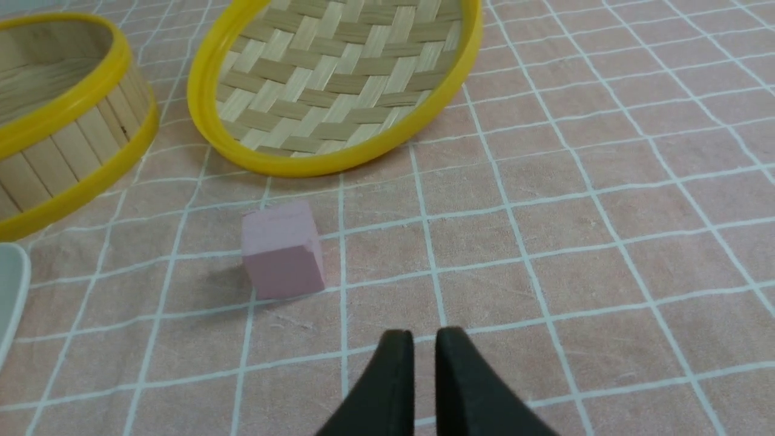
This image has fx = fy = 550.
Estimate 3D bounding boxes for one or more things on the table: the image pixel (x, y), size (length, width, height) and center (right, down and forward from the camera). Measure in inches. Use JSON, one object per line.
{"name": "pink cube", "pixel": [282, 252], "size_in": [1.4, 1.3, 1.3], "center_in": [-2.0, 0.7, 11.2]}

